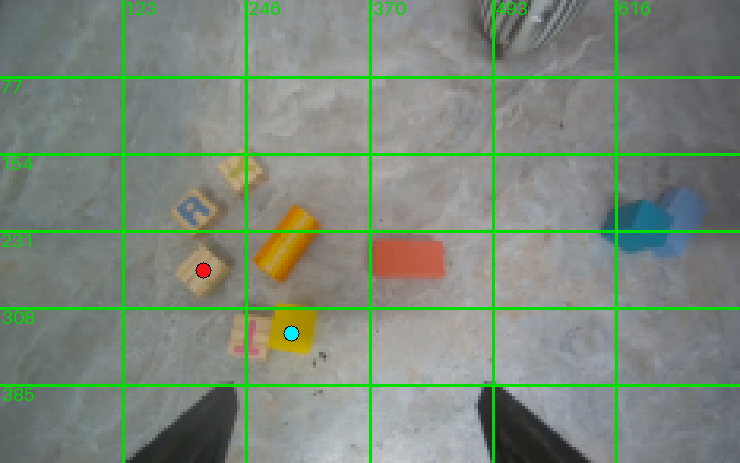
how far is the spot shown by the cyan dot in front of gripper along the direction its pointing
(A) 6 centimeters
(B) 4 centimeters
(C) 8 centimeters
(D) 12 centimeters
(C) 8 centimeters
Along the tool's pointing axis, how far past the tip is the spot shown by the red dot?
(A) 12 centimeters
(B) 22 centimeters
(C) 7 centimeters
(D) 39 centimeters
(A) 12 centimeters
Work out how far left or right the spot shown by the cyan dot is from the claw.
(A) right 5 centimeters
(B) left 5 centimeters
(B) left 5 centimeters
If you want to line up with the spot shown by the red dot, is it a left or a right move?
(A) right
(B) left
(B) left
